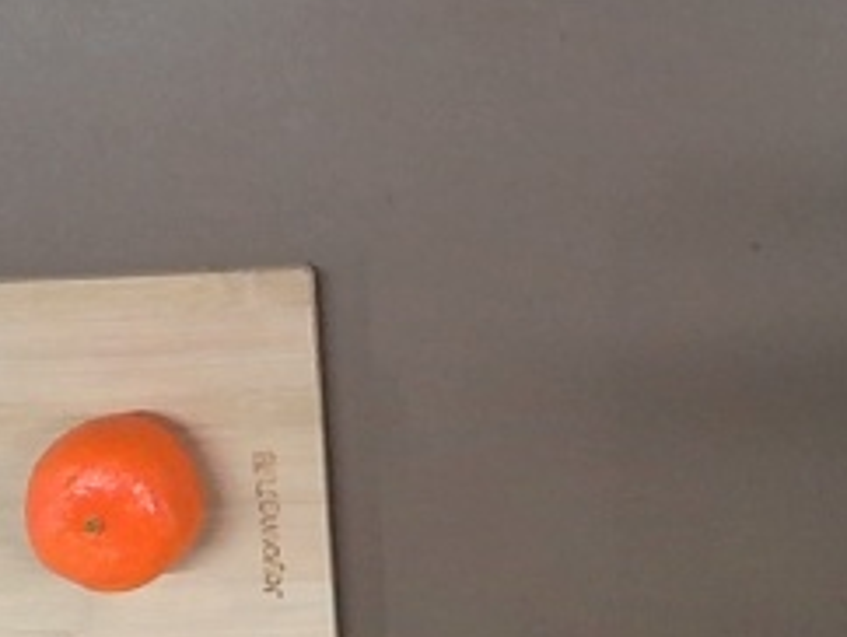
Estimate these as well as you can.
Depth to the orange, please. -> ~0.569 m
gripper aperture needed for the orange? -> ~0.077 m
